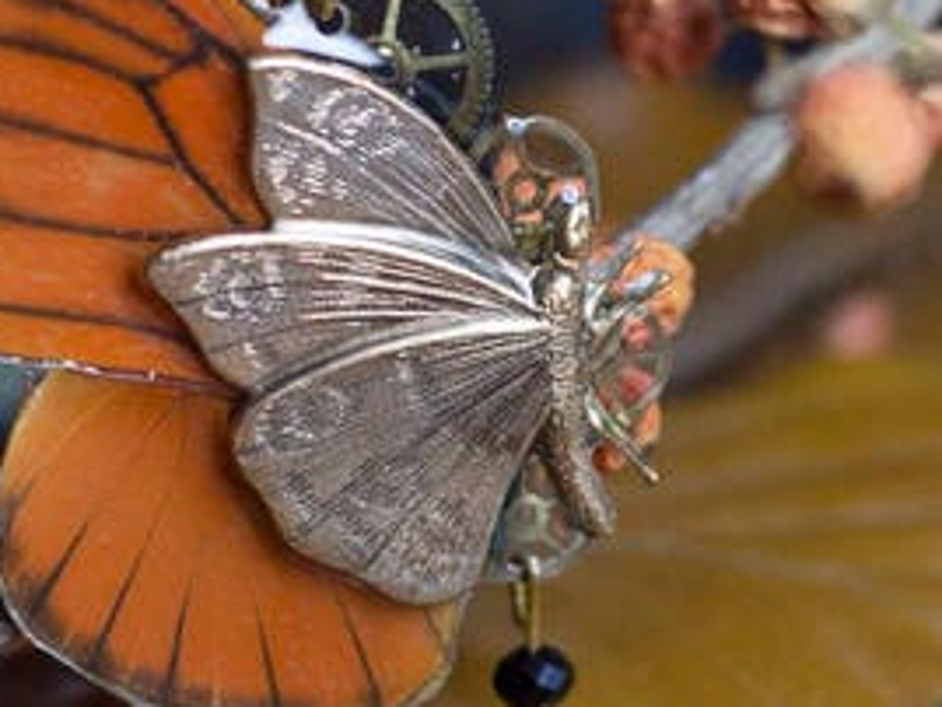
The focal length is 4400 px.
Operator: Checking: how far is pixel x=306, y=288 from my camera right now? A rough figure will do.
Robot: 21 centimetres
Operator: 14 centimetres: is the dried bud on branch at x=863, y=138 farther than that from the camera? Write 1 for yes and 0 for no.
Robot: 1
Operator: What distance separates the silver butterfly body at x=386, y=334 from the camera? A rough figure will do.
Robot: 21 centimetres
